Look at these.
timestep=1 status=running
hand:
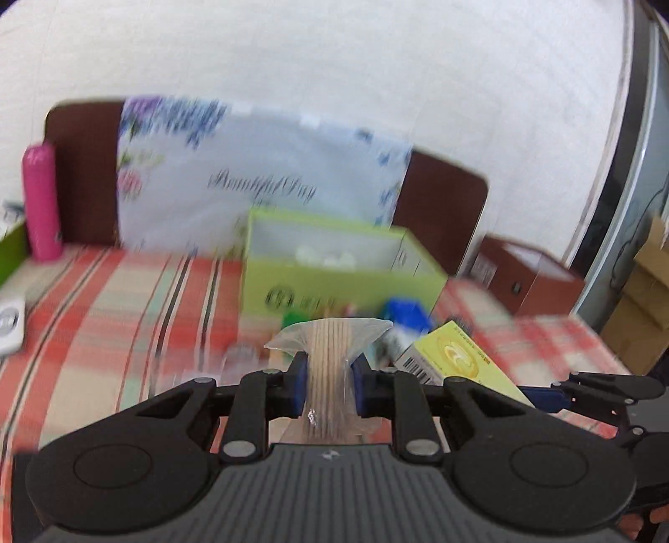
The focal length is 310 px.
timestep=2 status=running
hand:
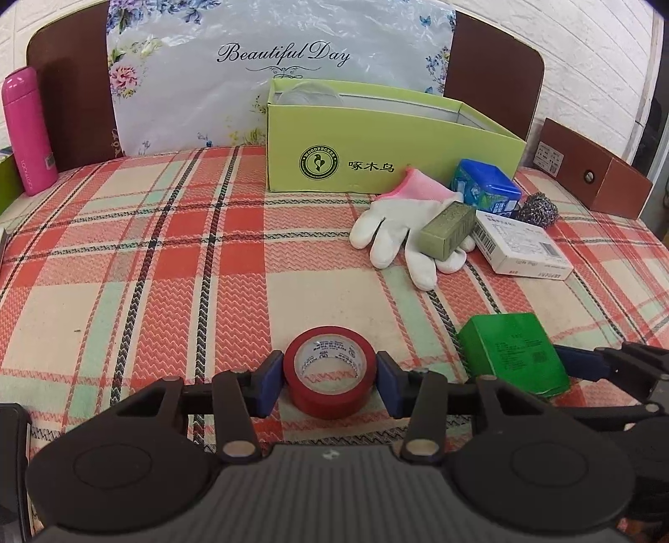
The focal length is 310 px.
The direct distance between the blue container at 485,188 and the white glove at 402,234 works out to 95 millimeters.
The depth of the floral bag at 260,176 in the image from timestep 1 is 459 millimeters.
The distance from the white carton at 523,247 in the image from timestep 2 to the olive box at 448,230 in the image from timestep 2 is 83 millimeters.
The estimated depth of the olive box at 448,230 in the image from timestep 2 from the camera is 221 millimeters.
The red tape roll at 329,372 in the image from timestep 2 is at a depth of 158 millimeters.
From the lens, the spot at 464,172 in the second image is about 270 millimeters away.
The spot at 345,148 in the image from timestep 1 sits 470 millimeters from the camera.
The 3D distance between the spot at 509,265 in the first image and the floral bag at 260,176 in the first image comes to 521 millimeters.
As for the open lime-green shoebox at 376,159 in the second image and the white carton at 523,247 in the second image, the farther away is the open lime-green shoebox.
